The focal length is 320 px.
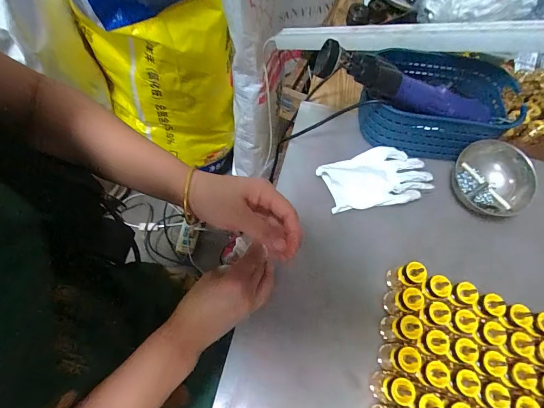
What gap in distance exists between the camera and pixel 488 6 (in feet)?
1.841

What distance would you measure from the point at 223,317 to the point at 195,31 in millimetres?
584

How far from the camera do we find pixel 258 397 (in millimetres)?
362

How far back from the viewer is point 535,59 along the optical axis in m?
0.606

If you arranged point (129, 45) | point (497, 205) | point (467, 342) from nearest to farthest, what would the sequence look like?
1. point (467, 342)
2. point (497, 205)
3. point (129, 45)

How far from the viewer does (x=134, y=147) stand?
31.6cm

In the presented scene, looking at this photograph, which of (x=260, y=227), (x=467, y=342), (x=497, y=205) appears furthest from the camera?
(x=497, y=205)

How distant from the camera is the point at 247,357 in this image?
37.4 centimetres

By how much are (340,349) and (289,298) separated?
0.088 m

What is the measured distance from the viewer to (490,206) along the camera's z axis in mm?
471

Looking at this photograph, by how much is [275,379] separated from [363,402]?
106 mm

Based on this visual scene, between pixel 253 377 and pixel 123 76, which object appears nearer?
pixel 253 377

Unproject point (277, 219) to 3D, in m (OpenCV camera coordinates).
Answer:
(0.005, 0.015, 0.320)

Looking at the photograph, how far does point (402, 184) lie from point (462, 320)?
0.660ft

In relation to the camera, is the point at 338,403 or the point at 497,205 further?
the point at 497,205

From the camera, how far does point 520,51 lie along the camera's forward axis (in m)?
0.598

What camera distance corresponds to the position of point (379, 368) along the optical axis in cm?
39.2

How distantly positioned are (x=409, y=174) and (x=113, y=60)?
2.157 ft

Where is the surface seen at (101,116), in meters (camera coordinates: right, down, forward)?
(-0.158, -0.081, 0.300)

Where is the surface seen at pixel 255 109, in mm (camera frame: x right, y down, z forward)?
(-39, -226, 779)

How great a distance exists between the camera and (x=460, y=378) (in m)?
0.344

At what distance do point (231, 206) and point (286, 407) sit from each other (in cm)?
23.5

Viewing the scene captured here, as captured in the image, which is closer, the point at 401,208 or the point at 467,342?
the point at 467,342
